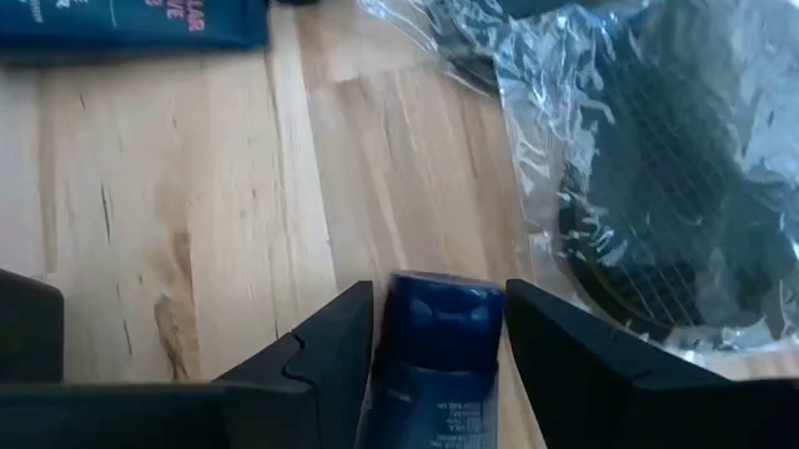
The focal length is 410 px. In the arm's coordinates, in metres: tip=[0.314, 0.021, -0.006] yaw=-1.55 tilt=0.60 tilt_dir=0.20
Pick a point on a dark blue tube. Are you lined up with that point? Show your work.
Dark blue tube: at (437, 349)
Where the gripper would land if lowered straight down: (447, 293)
Offset right in the picture: about -0.002 m
Offset up in the picture: about -0.014 m
Picture right, in the arm's axes = (cos(yaw), sin(yaw)) = (cos(-1.55), sin(-1.55)) = (0.021, -1.000)
Picture up, in the arm's axes = (-sin(yaw), cos(yaw)) = (1.000, 0.021)
Move = offset right * picture right + offset up * picture up = -0.002 * (0.021, -1.000) + (-0.014) * (1.000, 0.021) = (-0.014, 0.002) m
New position = tip + move = (0.314, 0.021) + (-0.014, 0.002) = (0.300, 0.023) m
Length of the move = sqrt((-0.014)^2 + 0.002^2) = 0.014 m
Lined up (within 0.02 m)? 0.014 < 0.02, so yes
